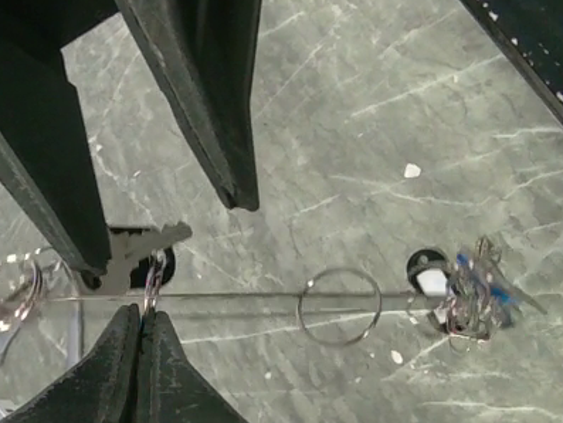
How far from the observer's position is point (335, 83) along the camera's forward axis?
419mm

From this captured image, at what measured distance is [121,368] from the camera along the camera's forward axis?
0.320 ft

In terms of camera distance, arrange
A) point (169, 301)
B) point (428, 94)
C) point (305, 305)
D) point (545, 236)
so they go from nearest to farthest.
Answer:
1. point (545, 236)
2. point (428, 94)
3. point (305, 305)
4. point (169, 301)

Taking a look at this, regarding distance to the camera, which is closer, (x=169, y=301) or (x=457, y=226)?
(x=457, y=226)

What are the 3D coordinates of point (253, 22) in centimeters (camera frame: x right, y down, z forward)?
(-0.8, -4.9, 16.4)

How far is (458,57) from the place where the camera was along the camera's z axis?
1.210 feet

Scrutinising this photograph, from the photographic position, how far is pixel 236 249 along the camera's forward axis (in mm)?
450

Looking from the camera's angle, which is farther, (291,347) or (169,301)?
(169,301)

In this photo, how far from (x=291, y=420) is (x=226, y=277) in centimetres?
11.3

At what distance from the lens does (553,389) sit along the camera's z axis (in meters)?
0.31

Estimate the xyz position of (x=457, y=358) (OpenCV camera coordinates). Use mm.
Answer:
(90, 77, 337)

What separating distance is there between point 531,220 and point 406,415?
4.79 inches

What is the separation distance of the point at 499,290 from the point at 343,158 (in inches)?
4.94

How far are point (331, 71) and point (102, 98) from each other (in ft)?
0.90

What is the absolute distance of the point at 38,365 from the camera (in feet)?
1.96

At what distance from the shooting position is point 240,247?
1.468 ft

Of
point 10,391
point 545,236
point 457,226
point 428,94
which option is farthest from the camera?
point 10,391

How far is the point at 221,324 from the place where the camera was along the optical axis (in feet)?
1.46

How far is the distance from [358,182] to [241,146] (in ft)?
0.86

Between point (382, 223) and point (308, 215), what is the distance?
55 millimetres

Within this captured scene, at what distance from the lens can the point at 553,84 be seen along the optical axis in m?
0.33

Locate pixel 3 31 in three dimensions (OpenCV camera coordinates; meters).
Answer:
(-0.074, -0.048, 0.156)

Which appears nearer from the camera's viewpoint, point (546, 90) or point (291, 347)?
point (546, 90)
